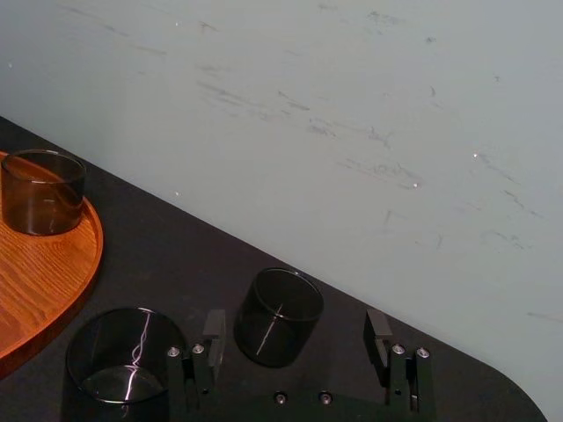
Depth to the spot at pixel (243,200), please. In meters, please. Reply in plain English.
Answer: It's 0.458 m away.
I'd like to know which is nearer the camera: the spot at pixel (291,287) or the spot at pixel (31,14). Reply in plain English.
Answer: The spot at pixel (291,287).
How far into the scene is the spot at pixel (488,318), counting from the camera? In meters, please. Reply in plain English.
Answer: Depth: 0.419 m.
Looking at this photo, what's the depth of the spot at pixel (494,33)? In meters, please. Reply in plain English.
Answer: It's about 0.321 m away.
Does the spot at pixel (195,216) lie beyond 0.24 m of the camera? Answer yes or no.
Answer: Yes.
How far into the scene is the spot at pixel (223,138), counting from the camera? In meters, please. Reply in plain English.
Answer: Its depth is about 0.435 m.
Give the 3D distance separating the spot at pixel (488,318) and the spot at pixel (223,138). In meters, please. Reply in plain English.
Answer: I'd say 0.394 m.
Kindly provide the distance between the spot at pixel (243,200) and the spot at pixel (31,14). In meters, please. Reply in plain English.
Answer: 0.370 m
